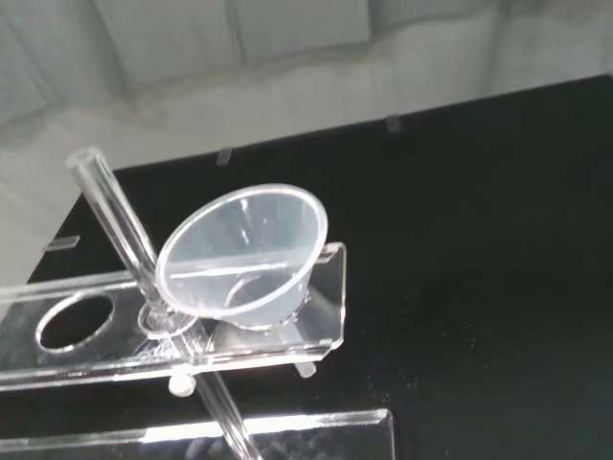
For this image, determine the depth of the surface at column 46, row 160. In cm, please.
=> 109.1cm
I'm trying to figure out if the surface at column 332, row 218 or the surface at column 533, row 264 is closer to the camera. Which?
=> The surface at column 533, row 264
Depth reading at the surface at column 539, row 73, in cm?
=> 113.0cm
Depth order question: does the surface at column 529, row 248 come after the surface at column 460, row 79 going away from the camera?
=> No
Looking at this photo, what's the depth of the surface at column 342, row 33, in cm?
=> 103.5cm
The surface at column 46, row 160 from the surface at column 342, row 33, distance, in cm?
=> 58.9cm
